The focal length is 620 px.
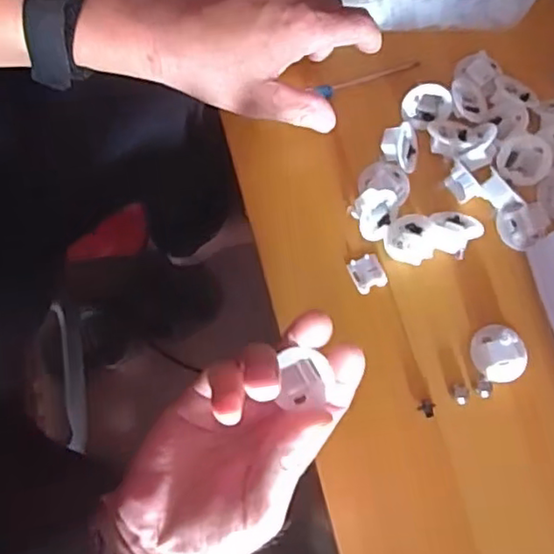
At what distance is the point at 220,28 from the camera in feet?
1.086

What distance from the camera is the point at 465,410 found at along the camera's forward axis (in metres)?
0.379

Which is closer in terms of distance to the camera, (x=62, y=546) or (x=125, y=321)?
(x=62, y=546)

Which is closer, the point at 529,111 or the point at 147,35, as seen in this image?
the point at 147,35

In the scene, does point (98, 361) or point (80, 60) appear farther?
point (98, 361)

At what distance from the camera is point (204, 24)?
330 mm

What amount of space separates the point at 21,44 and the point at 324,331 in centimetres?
22.6

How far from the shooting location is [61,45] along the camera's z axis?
1.054 feet

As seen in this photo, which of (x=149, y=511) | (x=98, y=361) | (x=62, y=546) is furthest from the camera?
(x=98, y=361)

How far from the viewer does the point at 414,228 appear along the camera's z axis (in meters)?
0.392

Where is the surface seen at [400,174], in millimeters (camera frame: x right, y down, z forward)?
(81, -68, 407)

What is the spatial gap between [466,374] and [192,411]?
0.167 m

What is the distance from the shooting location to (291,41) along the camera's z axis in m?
0.342

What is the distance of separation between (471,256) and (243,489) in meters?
0.206

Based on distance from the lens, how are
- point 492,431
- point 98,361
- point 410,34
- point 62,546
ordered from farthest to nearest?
point 98,361 > point 410,34 > point 492,431 > point 62,546

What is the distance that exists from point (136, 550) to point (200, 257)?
58.3 centimetres

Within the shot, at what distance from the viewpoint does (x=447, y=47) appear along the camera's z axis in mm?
439

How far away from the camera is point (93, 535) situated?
0.955 feet

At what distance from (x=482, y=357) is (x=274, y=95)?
20.0cm

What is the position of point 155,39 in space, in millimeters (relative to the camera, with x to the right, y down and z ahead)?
(-67, -130, 327)

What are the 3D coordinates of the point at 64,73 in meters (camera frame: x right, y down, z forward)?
(-0.119, -0.114, 0.335)

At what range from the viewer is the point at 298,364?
32.5 centimetres

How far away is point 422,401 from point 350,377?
3.13 inches
